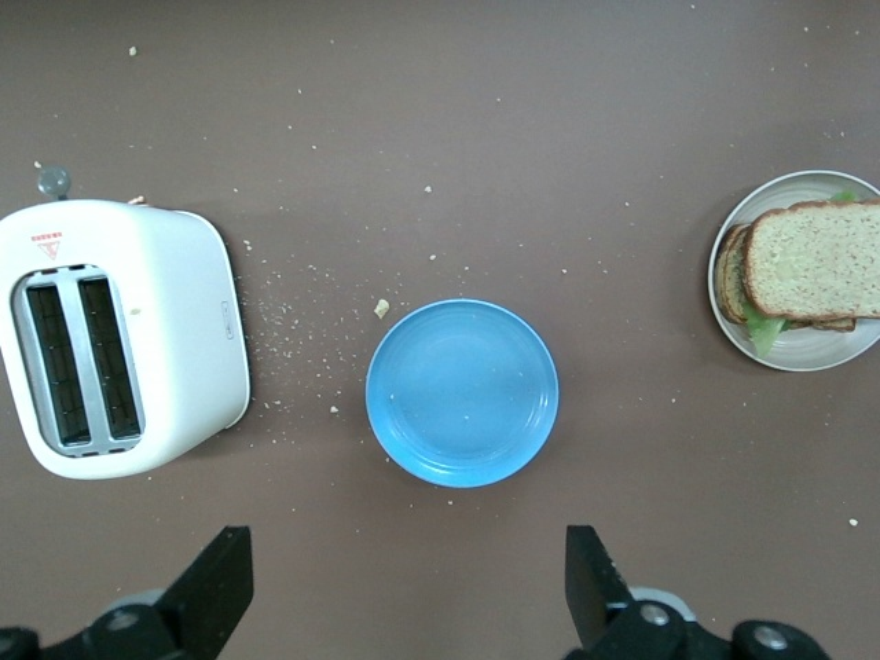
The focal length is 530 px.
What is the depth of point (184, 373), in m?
0.433
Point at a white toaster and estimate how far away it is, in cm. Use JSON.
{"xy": [124, 340], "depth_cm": 40.3}
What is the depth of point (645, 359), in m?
0.559
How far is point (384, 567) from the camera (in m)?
0.597
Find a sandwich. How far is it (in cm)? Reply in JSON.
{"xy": [795, 268], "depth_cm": 48.4}
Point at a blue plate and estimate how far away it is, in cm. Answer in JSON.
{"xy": [462, 384], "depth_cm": 56.3}
